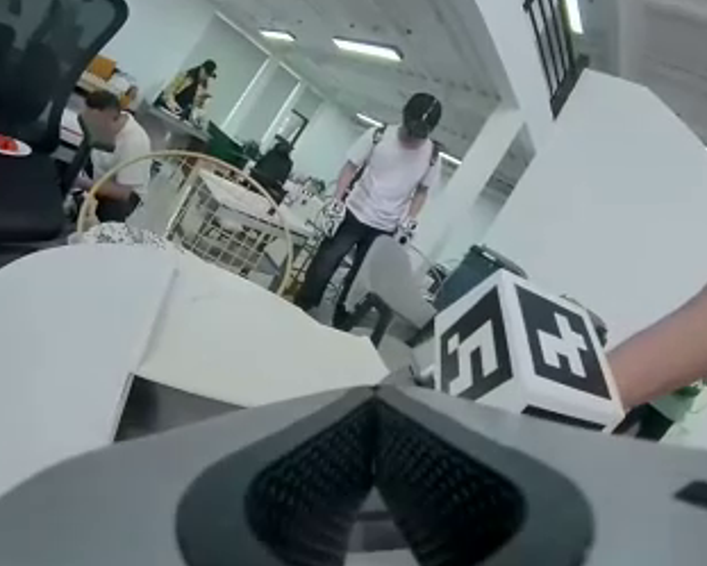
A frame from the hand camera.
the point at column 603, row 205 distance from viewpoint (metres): 3.0
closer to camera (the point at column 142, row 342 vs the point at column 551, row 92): point at column 142, row 342
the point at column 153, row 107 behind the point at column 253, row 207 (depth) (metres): 1.0
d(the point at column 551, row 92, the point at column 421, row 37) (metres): 1.7
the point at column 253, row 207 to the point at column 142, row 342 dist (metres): 1.8
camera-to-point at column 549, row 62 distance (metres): 2.9
